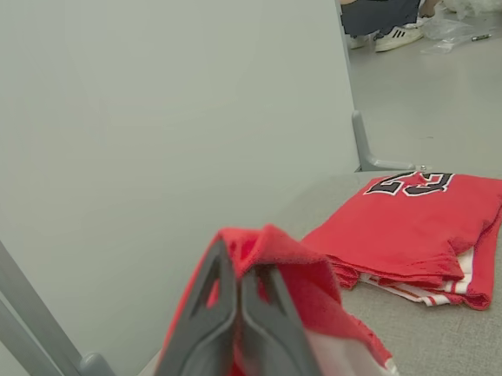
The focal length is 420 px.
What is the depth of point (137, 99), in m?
0.70
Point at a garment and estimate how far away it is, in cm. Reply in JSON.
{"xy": [405, 240], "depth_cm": 44.4}
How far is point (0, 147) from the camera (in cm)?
54.9
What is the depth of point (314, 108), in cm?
109.3
